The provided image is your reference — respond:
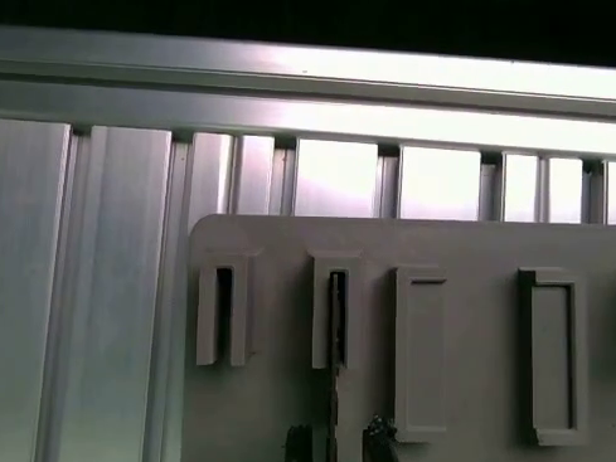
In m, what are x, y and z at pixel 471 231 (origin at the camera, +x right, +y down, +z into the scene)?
(0.060, 0.000, 0.184)

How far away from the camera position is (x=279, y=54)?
0.619 ft

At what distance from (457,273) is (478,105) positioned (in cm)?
6.6

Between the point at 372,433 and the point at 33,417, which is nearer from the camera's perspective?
the point at 372,433

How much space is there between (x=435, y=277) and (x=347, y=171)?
5.1cm

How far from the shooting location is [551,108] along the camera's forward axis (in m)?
0.194

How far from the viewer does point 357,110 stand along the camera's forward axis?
191mm

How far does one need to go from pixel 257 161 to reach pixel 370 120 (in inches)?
1.81

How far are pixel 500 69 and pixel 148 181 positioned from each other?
0.142m

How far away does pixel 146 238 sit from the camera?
0.607 feet

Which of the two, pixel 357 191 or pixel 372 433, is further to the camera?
pixel 357 191

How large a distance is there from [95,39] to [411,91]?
12.2 cm

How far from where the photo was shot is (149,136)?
7.37 inches

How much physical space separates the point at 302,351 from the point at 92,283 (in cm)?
8.2

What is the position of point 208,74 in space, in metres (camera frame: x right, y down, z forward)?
(-0.038, -0.059, 0.188)

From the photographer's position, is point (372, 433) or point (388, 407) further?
point (388, 407)

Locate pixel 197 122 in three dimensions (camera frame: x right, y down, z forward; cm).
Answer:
(-4.2, -4.1, 18.8)

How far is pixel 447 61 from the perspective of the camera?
0.191 metres

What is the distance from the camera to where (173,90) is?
0.618 feet

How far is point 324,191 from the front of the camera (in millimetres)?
189

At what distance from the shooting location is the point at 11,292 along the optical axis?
0.182 meters
